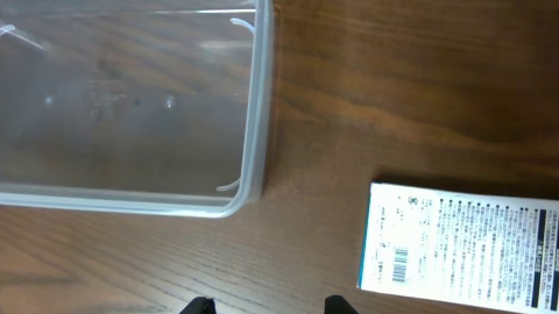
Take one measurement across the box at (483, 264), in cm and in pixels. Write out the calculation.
Physical size: about 7.4 cm
Opposite edges: (478, 306), (493, 197)
Size in the image = sqrt((493 - 478)^2 + (306 - 197)^2) = 110 px
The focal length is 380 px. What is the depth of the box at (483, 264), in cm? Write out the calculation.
Depth = focal length * physical size / size in the image = 380 * 7.4 / 110 = 25.6 cm
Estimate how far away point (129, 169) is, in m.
0.328
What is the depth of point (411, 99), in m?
0.288
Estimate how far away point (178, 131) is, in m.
0.322
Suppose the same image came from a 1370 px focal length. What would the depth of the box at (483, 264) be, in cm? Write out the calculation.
Depth = focal length * physical size / size in the image = 1370 * 7.4 / 110 = 92.2 cm
